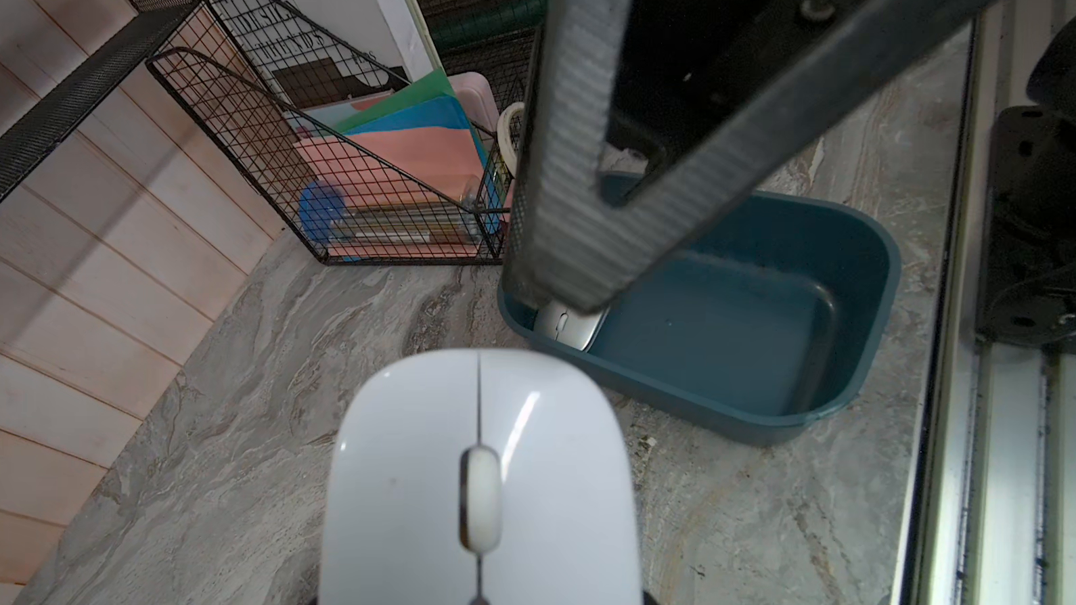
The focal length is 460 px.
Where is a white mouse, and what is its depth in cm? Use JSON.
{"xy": [479, 478], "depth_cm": 7.2}
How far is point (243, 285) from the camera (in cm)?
61.3
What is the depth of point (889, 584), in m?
0.254
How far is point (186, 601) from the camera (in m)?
0.407
